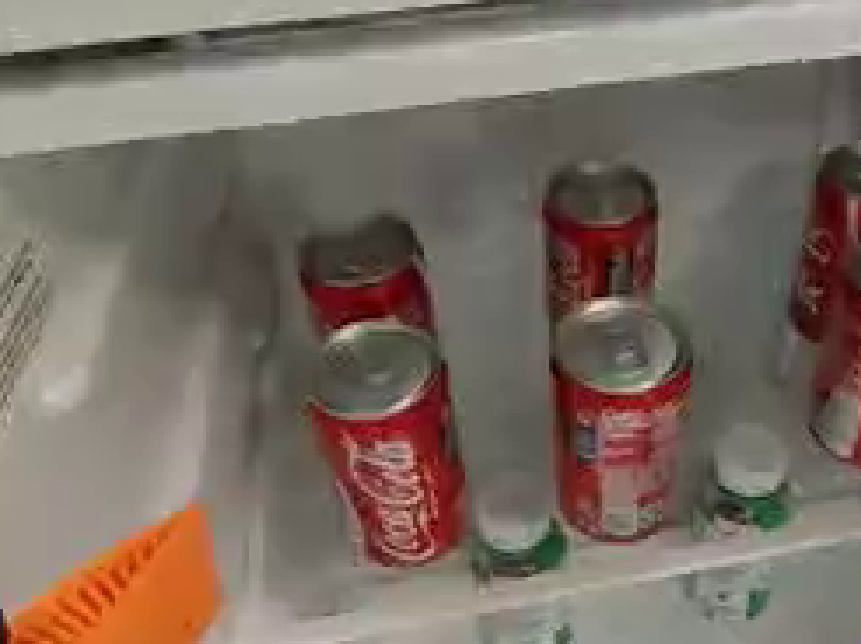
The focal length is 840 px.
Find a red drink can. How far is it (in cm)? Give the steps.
Position in the image: (603, 211)
Edge pixels: (547, 243), (656, 243)
Size in pixels = 656 - 547 = 109 px
Physical size ≈ 5.3 cm
Depth = focal length * physical size / size in pixels = 840 * 5.3 / 109 = 40.8 cm
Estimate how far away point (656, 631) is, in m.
0.529
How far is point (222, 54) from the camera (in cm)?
19.7
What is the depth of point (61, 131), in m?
0.197
